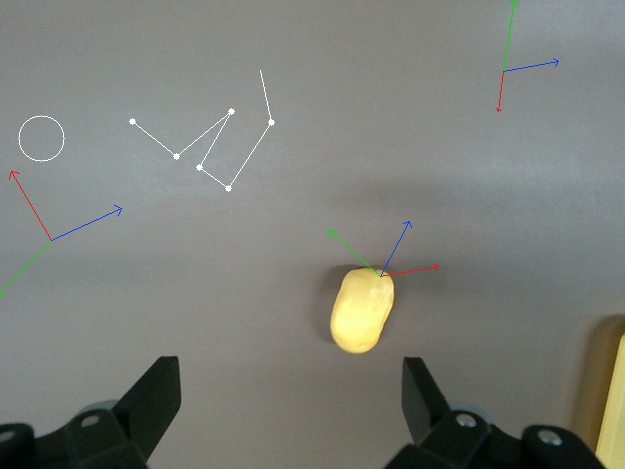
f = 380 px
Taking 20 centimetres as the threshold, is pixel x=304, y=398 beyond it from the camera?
Yes

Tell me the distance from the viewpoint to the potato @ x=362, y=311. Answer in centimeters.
37.2

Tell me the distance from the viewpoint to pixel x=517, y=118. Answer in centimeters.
38.9

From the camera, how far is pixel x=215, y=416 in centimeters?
43.7

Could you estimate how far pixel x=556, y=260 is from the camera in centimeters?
40.8

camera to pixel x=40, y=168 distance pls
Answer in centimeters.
40.1

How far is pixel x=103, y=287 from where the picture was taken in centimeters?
41.8

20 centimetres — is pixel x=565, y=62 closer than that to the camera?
No

